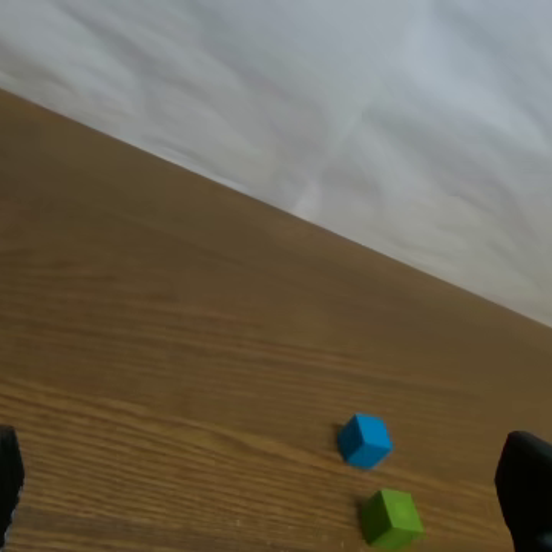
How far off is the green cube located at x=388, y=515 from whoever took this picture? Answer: ~12.3 inches
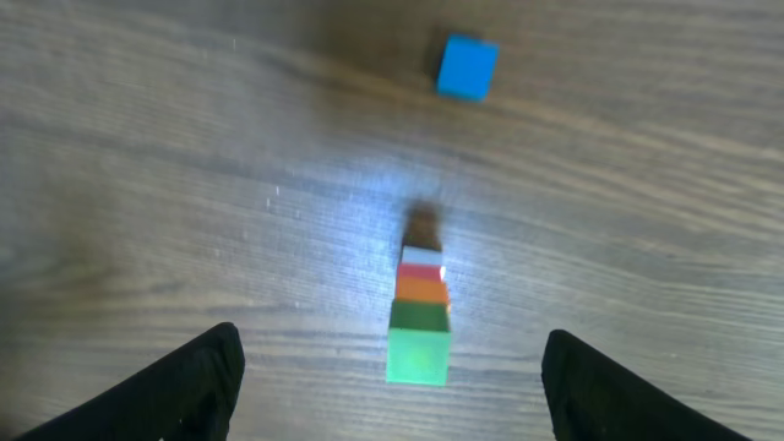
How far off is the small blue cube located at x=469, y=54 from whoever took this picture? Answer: ~8.1 inches
